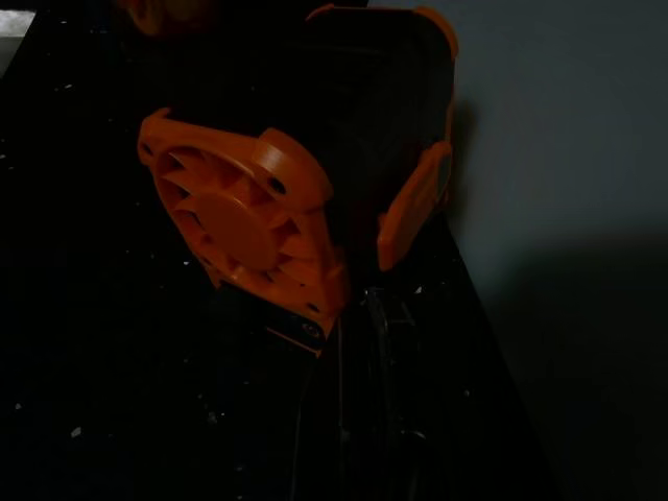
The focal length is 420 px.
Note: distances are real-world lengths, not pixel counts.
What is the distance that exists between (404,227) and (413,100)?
0.03 meters

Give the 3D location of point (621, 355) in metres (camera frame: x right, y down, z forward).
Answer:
(0.081, 0.032, 0.121)

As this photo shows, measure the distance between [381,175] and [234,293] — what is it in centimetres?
5.7

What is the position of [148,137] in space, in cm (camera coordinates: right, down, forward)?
(-4.0, -2.3, 9.1)

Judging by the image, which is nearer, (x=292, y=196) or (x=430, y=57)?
(x=292, y=196)

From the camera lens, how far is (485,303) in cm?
15.4

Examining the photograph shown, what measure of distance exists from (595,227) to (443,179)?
0.165 ft

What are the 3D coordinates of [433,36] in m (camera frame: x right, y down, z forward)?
(0.025, -0.054, 0.111)

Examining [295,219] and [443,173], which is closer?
[295,219]

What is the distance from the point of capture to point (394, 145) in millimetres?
100

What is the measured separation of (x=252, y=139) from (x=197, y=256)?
0.170ft

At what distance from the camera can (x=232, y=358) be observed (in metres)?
0.14

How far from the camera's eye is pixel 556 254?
13.7 centimetres

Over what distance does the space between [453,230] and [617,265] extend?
0.195 ft

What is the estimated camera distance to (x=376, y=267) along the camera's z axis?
0.386 feet

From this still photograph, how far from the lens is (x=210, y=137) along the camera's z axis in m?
0.08

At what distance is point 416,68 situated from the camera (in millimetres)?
105

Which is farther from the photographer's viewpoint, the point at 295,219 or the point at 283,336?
the point at 283,336

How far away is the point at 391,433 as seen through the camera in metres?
0.06

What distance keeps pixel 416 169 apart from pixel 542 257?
0.196ft

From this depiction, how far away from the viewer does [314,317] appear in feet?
0.35
